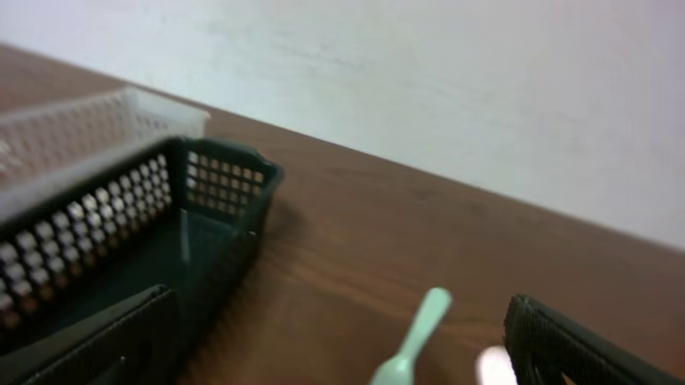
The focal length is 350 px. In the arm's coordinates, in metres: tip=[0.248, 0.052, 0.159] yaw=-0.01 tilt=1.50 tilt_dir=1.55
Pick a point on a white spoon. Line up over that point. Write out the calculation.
White spoon: at (441, 299)
Where the gripper would land: below the image
Offset right in the image: about 0.130 m
Offset up in the image: about 0.188 m
Image right, in the arm's axes = (cos(yaw), sin(yaw)) = (cos(-0.01), sin(-0.01)) = (1.000, -0.010)
Image up, in the arm's axes = (-sin(yaw), cos(yaw)) = (0.010, 1.000)
Move = offset right * image right + offset up * image up = 0.130 * (1.000, -0.010) + 0.188 * (0.010, 1.000) = (0.132, 0.187) m
Target = tip + move = (0.248, 0.052) + (0.132, 0.187) = (0.380, 0.239) m
Length of the move = sqrt(0.132^2 + 0.187^2) = 0.229 m
Lined up already (within 0.02 m)? 0.229 >= 0.02, so no
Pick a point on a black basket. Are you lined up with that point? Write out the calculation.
Black basket: at (155, 225)
Where the gripper would land: below the image
Offset right in the image: about -0.165 m
Offset up in the image: about 0.221 m
Image right, in the arm's axes = (cos(yaw), sin(yaw)) = (cos(-0.01), sin(-0.01)) = (1.000, -0.010)
Image up, in the arm's axes = (-sin(yaw), cos(yaw)) = (0.010, 1.000)
Move = offset right * image right + offset up * image up = -0.165 * (1.000, -0.010) + 0.221 * (0.010, 1.000) = (-0.163, 0.223) m
Target = tip + move = (0.248, 0.052) + (-0.163, 0.223) = (0.085, 0.275) m
Length of the move = sqrt((-0.163)^2 + 0.223^2) = 0.276 m
Lined up (within 0.02 m)? 0.276 >= 0.02, so no
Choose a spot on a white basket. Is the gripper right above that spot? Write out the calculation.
White basket: at (67, 138)
Where the gripper would land: below the image
Offset right in the image: about -0.274 m
Offset up in the image: about 0.271 m
Image right, in the arm's axes = (cos(yaw), sin(yaw)) = (cos(-0.01), sin(-0.01)) = (1.000, -0.010)
Image up, in the arm's axes = (-sin(yaw), cos(yaw)) = (0.010, 1.000)
Move = offset right * image right + offset up * image up = -0.274 * (1.000, -0.010) + 0.271 * (0.010, 1.000) = (-0.271, 0.274) m
Target = tip + move = (0.248, 0.052) + (-0.271, 0.274) = (-0.023, 0.326) m
Length of the move = sqrt((-0.271)^2 + 0.274^2) = 0.385 m
Lined up (within 0.02 m)? 0.385 >= 0.02, so no
